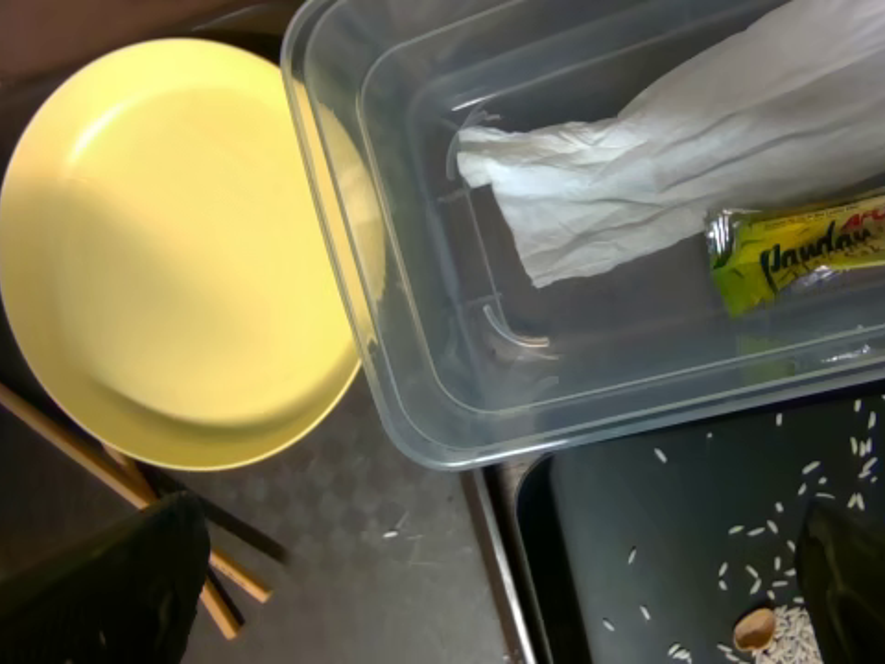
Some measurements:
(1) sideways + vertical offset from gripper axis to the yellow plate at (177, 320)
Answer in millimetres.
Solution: You'd move 152 millimetres to the left and 42 millimetres down.
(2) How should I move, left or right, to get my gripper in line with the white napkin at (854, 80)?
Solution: Right, no doubt.
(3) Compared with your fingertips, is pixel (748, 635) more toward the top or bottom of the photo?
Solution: Pixel (748, 635) is nearer the bottom of the photo than the fingertips.
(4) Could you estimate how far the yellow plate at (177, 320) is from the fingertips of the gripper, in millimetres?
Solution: Around 244 millimetres, I'd say.
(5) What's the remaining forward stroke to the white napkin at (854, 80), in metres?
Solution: About 0.16 metres along the axis.
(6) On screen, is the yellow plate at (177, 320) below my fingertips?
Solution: No.
